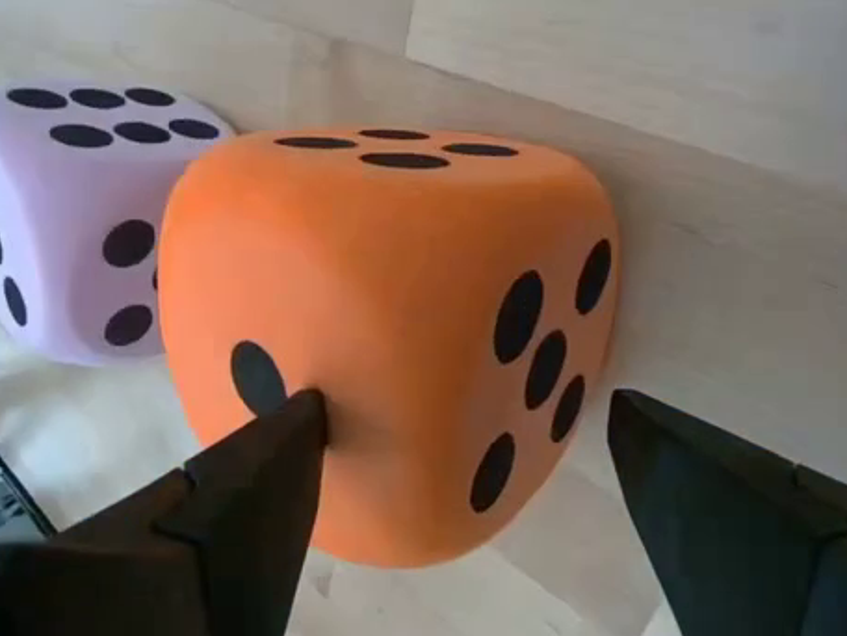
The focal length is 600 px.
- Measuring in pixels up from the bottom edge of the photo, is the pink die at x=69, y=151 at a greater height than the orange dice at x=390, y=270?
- yes
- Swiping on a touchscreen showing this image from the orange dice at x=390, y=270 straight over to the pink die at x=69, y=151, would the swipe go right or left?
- left
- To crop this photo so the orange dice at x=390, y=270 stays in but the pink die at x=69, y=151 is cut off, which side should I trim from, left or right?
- left
